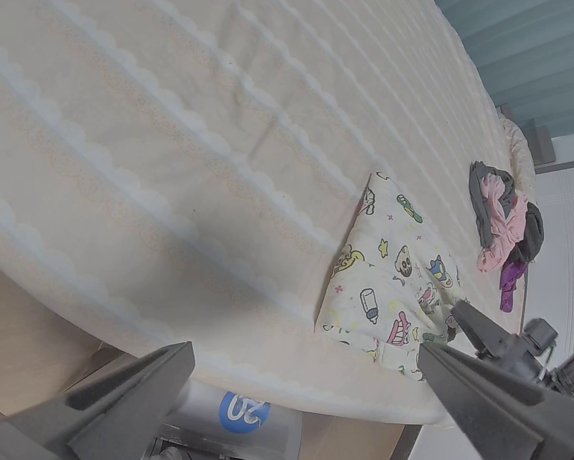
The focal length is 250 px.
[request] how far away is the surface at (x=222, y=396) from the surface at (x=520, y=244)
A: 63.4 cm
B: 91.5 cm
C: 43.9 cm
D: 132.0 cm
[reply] B
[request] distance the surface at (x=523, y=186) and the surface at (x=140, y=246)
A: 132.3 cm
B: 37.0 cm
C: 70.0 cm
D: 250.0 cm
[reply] A
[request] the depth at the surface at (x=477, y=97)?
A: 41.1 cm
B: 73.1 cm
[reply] B
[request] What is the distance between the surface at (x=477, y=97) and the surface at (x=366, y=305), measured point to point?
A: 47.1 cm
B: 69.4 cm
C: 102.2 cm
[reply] C
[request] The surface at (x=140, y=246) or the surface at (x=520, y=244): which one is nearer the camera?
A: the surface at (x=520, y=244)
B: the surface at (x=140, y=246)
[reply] B
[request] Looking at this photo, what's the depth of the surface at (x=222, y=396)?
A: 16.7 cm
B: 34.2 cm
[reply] B
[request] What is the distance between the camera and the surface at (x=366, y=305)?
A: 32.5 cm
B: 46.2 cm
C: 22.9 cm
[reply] C
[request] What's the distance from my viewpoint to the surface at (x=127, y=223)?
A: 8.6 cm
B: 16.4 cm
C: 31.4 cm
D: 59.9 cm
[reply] B
